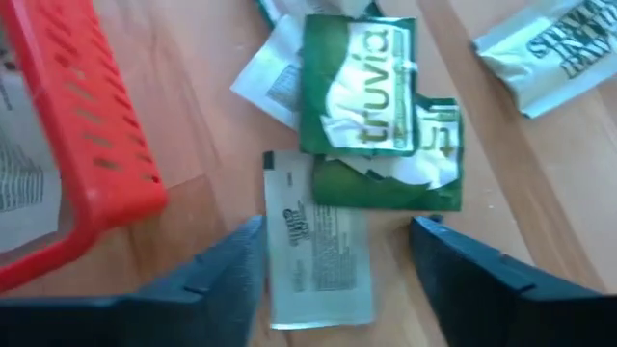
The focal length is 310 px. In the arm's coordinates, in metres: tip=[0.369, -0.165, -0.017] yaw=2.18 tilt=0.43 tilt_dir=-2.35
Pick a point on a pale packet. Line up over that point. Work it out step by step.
Pale packet: at (318, 253)
Going straight down, the gripper lands at: (342, 227)
Error right in the picture ≈ -0.008 m
Error up in the picture ≈ -0.008 m
Picture right, in the arm's axes = (cos(yaw), sin(yaw)) = (cos(2.18), sin(2.18)) = (-0.572, 0.820)
Picture up, in the arm's axes = (-sin(yaw), cos(yaw)) = (-0.820, -0.572)
Move = error right × picture right + error up × picture up = -0.008 × (-0.572, 0.820) + (-0.008) × (-0.820, -0.572) = (0.011, -0.002) m
Target = tip + move = (0.369, -0.165) + (0.011, -0.002) = (0.380, -0.167) m
Length of the move = √(0.011² + (-0.002)²) = 0.011 m
Lined up to begin with (within 0.02 m)? 0.011 < 0.02, so yes
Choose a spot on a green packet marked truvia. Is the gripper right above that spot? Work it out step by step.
Green packet marked truvia: at (359, 86)
Going straight down, the gripper lands at: (342, 227)
Error right in the picture ≈ 0.006 m
Error up in the picture ≈ 0.045 m
Picture right, in the arm's axes = (cos(yaw), sin(yaw)) = (cos(2.18), sin(2.18)) = (-0.572, 0.820)
Picture up, in the arm's axes = (-sin(yaw), cos(yaw)) = (-0.820, -0.572)
Move = error right × picture right + error up × picture up = 0.006 × (-0.572, 0.820) + 0.045 × (-0.820, -0.572) = (-0.040, -0.021) m
Target = tip + move = (0.369, -0.165) + (-0.040, -0.021) = (0.329, -0.186) m
Length of the move = √((-0.040)² + (-0.021)²) = 0.045 m
Lined up (within 0.02 m)? 0.045 ≥ 0.02, so no
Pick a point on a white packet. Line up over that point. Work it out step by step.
White packet: at (549, 48)
Going straight down, the gripper lands at: (342, 227)
Error right in the picture ≈ 0.065 m
Error up in the picture ≈ 0.057 m
Picture right, in the arm's axes = (cos(yaw), sin(yaw)) = (cos(2.18), sin(2.18)) = (-0.572, 0.820)
Picture up, in the arm's axes = (-sin(yaw), cos(yaw)) = (-0.820, -0.572)
Move = error right × picture right + error up × picture up = 0.065 × (-0.572, 0.820) + 0.057 × (-0.820, -0.572) = (-0.084, 0.021) m
Target = tip + move = (0.369, -0.165) + (-0.084, 0.021) = (0.285, -0.144) m
Length of the move = √((-0.084)² + 0.021²) = 0.087 m
Lined up to begin with (within 0.02 m)? 0.087 ≥ 0.02, so no
